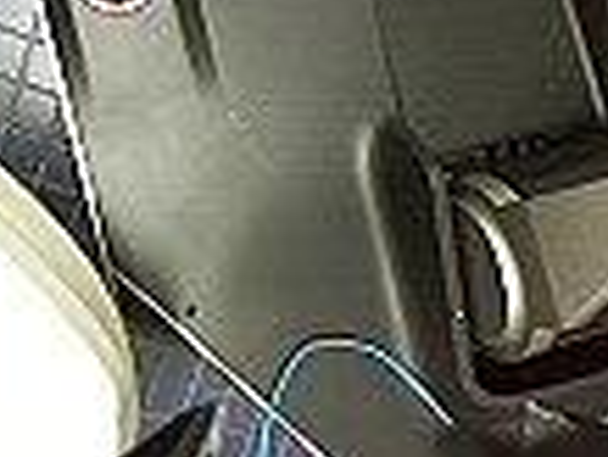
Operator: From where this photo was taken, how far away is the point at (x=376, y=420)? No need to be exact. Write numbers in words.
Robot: thirty-seven centimetres
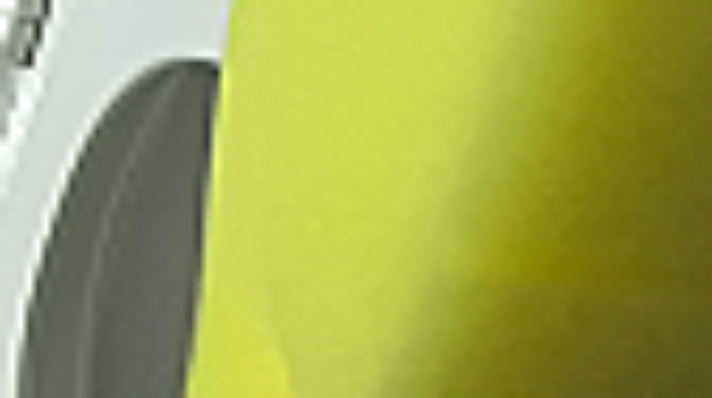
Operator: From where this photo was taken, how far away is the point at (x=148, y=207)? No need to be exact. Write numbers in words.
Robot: forty-three centimetres
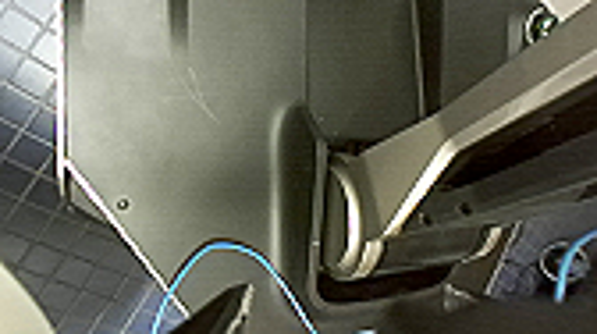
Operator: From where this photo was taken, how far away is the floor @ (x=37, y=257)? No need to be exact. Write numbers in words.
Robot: fifty-three centimetres
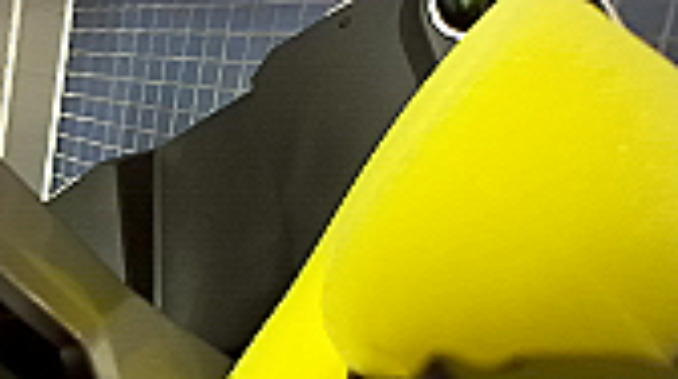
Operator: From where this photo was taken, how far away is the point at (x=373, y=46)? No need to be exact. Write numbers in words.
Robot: twenty-five centimetres
